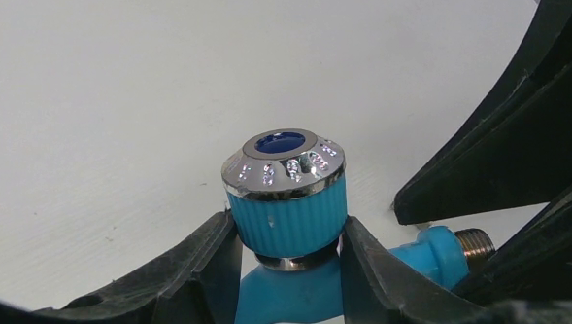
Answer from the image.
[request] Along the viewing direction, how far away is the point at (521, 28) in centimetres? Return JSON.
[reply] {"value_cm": 61.0}
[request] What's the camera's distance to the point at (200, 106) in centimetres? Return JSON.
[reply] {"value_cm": 46.3}
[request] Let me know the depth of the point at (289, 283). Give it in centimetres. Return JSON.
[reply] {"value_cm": 14.3}
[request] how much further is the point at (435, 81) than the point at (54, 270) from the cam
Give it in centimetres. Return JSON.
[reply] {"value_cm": 16.5}
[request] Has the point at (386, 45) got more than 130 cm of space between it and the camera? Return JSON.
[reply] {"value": false}
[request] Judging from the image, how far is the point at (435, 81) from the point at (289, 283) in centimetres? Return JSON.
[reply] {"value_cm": 46.0}
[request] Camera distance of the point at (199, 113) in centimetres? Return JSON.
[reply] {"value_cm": 45.9}
